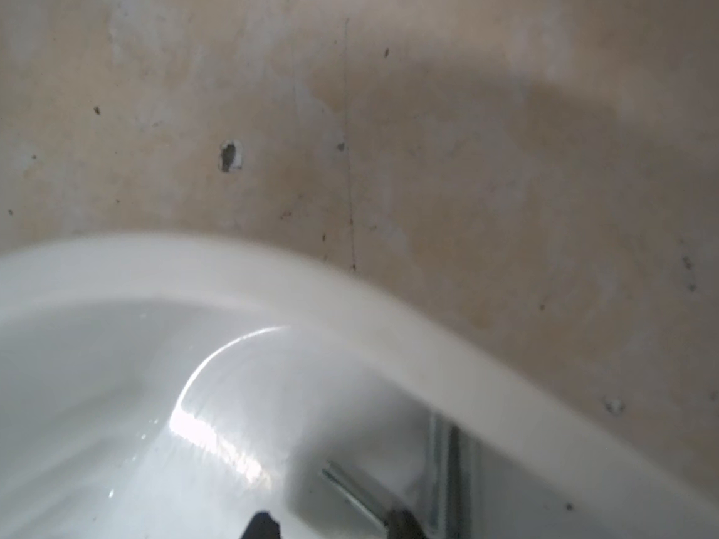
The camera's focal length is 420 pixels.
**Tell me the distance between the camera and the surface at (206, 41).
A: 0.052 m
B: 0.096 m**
B

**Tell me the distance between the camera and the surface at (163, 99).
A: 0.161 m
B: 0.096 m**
B

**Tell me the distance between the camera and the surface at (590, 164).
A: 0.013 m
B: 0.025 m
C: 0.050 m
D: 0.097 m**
D

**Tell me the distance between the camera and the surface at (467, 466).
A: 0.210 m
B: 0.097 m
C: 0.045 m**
B

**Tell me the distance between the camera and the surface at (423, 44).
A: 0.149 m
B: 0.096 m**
B

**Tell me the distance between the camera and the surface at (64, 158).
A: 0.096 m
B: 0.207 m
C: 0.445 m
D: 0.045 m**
A

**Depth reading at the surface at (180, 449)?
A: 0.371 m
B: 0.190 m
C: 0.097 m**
C

